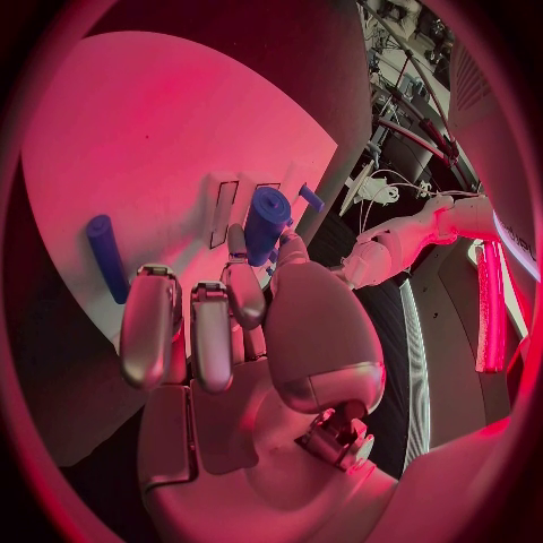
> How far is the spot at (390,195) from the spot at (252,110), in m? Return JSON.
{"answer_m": 1.80}
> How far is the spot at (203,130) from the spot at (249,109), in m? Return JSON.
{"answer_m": 0.04}
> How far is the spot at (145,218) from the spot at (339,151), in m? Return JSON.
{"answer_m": 0.38}
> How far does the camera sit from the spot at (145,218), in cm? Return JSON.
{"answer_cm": 8}
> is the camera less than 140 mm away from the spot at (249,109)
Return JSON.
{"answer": true}
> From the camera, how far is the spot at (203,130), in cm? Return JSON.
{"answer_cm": 7}
